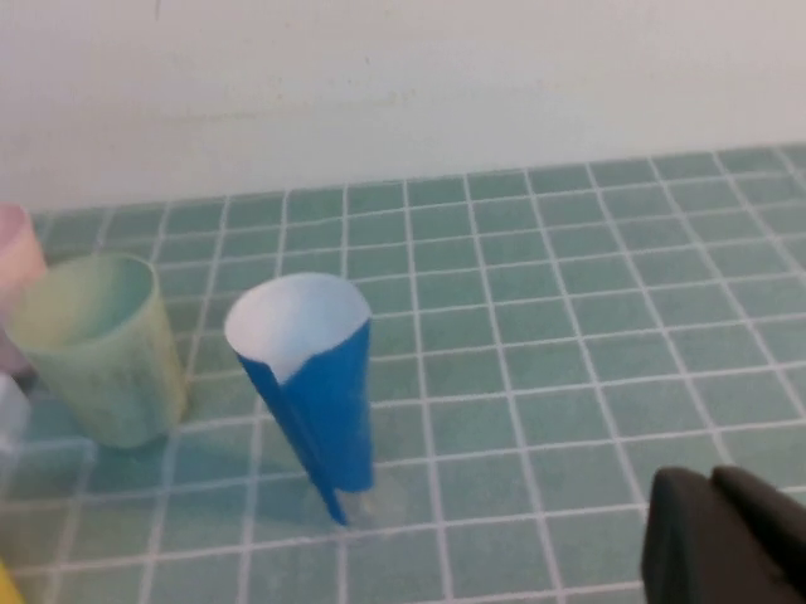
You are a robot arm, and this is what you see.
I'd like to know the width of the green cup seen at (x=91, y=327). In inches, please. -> Around 2.8 inches across.
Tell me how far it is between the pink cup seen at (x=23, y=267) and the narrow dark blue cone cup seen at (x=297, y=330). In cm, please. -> About 22.8 centimetres, straight-line.
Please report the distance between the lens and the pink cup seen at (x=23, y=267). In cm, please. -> Roughly 47.0 centimetres.
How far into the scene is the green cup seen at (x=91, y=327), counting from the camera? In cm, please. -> Roughly 45.0 centimetres.
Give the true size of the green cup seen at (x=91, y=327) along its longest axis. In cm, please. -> around 11.2 centimetres
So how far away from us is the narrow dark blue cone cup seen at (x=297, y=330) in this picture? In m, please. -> About 0.339 metres from the camera.
